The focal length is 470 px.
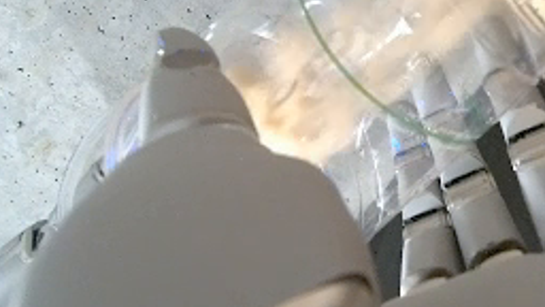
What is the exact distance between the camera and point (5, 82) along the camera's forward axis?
0.934m

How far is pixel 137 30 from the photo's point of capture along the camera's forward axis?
88.5cm

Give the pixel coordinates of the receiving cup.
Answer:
(411, 20)

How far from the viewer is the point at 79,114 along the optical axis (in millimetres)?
959

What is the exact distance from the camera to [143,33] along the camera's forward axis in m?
0.888

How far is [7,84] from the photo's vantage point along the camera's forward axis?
93.6 centimetres
